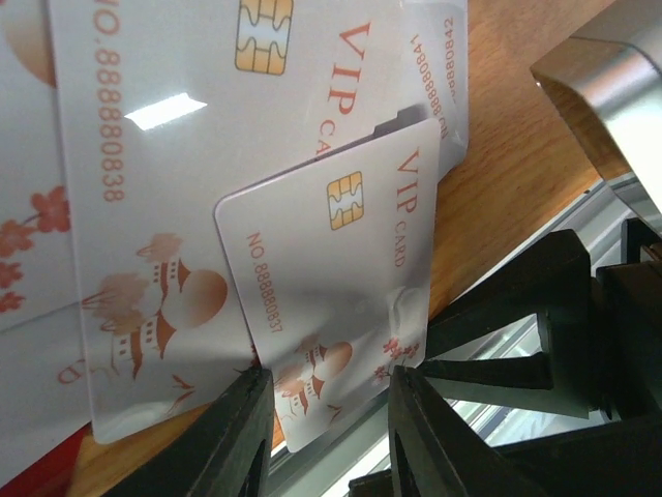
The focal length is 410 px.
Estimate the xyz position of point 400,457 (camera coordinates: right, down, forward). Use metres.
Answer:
(0.016, 0.046, 0.088)

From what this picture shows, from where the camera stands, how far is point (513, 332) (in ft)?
0.575

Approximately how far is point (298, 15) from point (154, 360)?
6.4cm

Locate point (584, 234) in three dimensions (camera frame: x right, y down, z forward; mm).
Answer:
(119, -5, 186)

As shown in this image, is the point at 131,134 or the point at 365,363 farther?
the point at 365,363

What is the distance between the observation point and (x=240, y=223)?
72mm

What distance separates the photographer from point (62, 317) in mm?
61

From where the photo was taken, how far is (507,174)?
127 mm

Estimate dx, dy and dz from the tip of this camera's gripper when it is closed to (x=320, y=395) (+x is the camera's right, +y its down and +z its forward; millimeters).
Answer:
(-3, 6, 12)

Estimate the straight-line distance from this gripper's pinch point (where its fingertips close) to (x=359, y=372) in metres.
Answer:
0.020

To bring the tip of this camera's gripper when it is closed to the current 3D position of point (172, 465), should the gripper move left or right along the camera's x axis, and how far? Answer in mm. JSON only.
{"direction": "left", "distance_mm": 22}

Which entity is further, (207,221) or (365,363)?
(365,363)

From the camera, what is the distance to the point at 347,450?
0.140 metres

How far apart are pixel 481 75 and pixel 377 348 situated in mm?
77

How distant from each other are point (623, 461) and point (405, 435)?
38 mm

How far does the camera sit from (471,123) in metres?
0.107

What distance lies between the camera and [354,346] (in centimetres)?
10.7

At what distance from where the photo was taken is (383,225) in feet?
0.310

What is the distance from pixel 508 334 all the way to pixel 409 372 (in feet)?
0.344

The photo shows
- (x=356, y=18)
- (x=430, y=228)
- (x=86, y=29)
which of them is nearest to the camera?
(x=86, y=29)

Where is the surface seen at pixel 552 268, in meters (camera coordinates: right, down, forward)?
(0.067, 0.007, 0.119)

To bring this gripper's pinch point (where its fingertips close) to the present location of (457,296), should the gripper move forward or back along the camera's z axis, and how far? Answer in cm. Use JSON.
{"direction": "forward", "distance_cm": 4.3}

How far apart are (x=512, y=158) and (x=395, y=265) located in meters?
0.056

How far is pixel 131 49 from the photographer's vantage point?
5.2 cm

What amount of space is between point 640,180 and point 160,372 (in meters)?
0.096

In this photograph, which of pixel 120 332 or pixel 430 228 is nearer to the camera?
pixel 120 332

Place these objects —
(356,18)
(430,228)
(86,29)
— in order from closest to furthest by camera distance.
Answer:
1. (86,29)
2. (356,18)
3. (430,228)
